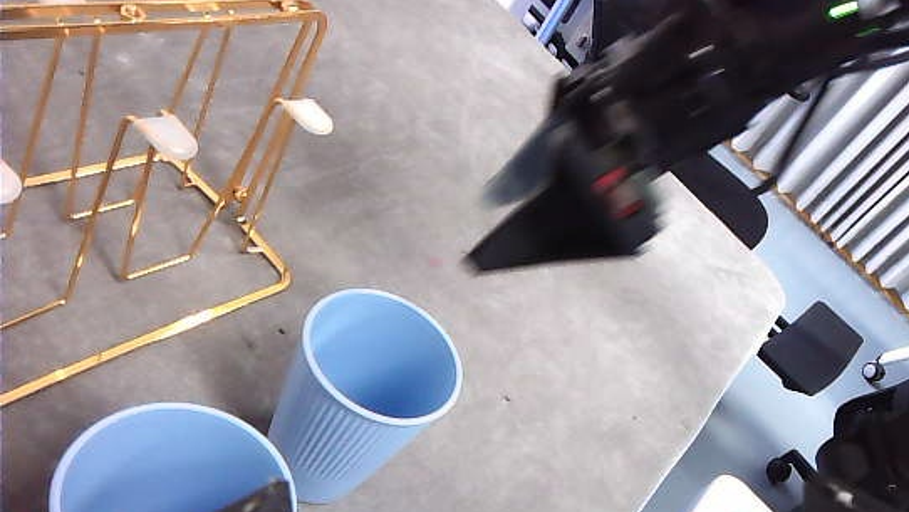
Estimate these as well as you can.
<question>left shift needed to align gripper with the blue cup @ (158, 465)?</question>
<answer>yep</answer>
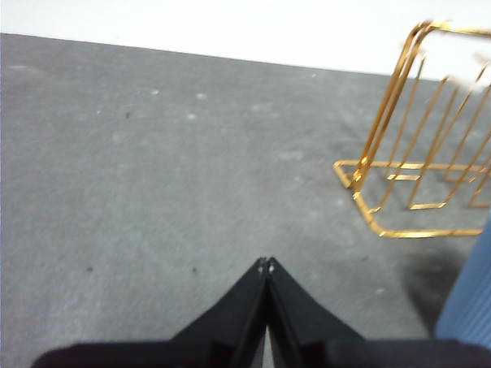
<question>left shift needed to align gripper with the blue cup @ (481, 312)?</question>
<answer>nope</answer>
